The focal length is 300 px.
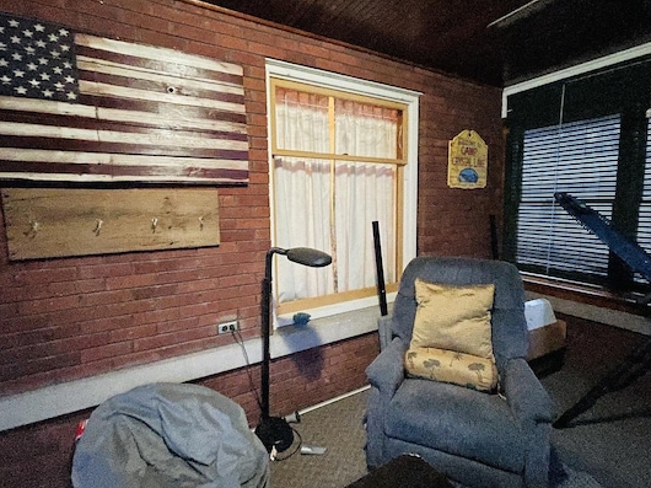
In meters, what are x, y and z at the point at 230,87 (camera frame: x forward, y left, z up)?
(1.98, 0.64, 1.06)

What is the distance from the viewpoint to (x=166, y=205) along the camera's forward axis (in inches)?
74.1

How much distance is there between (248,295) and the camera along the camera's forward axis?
2.20 meters

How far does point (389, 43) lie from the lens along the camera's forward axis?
94.2 inches

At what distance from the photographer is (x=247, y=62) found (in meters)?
2.03

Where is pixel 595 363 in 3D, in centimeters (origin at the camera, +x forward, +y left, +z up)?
(285, -255, -112)

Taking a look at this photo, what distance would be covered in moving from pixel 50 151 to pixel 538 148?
4.17 m

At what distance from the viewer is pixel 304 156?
7.91ft

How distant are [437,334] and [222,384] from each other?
1.50m

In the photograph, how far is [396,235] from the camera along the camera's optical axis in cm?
302

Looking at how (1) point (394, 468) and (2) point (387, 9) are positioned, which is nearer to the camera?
(1) point (394, 468)

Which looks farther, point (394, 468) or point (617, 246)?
point (617, 246)

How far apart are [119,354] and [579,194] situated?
162 inches

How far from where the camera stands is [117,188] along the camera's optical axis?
5.81 ft

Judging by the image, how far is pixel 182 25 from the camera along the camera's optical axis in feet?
5.97

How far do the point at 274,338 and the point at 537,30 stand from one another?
3.08m

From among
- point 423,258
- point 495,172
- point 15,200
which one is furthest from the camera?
point 495,172

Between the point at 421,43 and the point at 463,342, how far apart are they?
7.67ft

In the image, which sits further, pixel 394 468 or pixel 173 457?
pixel 173 457

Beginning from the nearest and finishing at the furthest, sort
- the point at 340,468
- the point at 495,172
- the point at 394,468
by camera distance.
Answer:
the point at 394,468 < the point at 340,468 < the point at 495,172

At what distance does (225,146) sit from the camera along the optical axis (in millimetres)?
2006

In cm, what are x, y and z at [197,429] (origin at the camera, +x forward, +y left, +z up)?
(163, 67, -96)

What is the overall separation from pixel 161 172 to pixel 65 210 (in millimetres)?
518
